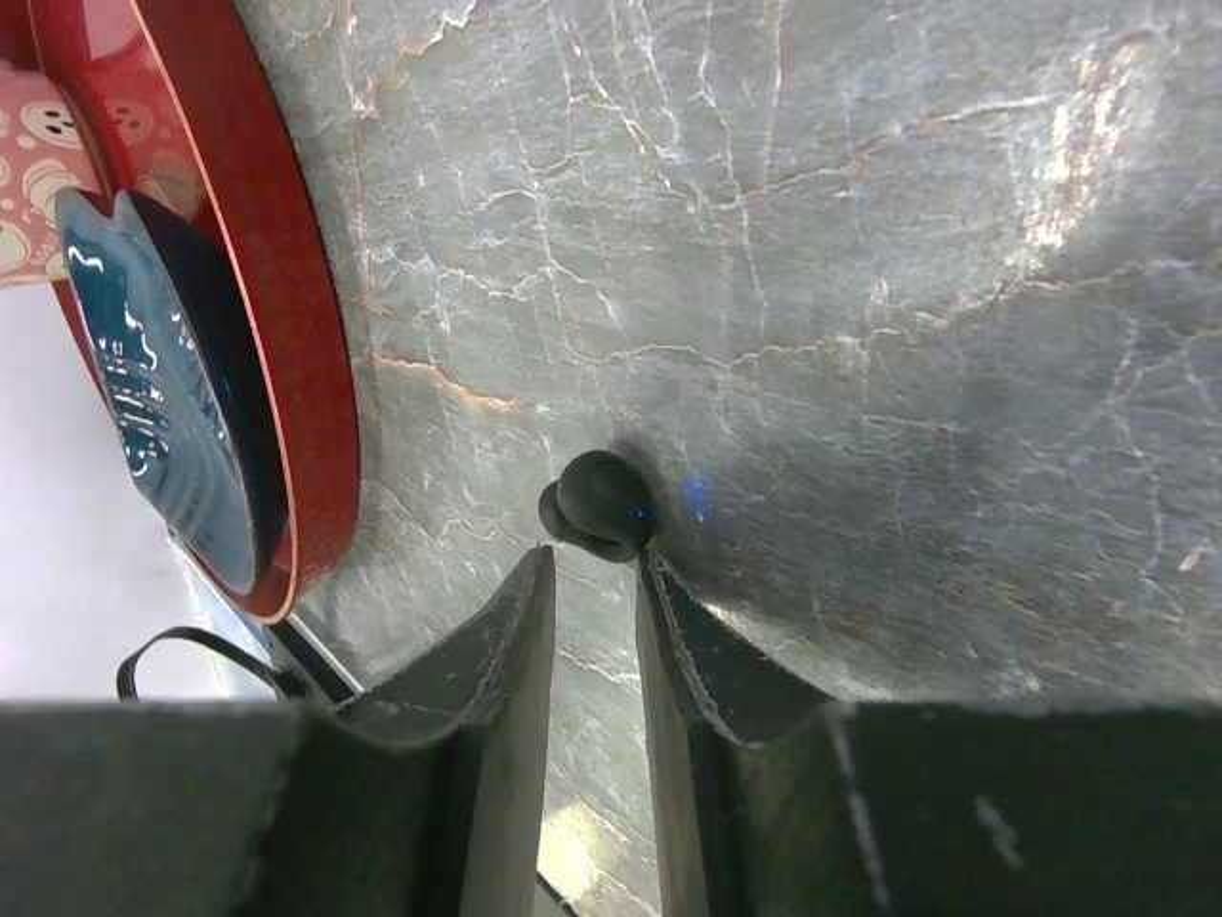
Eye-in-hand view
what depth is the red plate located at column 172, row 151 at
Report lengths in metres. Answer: Its depth is about 0.27 metres.
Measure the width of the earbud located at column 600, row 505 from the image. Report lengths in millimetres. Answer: Something like 21 millimetres.
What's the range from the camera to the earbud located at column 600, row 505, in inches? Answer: Its depth is about 6 inches.
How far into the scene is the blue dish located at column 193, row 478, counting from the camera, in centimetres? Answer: It's about 34 centimetres away.
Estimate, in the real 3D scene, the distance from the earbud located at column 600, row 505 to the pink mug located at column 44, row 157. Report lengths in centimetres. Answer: Somewhere around 31 centimetres.
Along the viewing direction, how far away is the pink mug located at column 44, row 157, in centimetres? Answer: That's 30 centimetres.
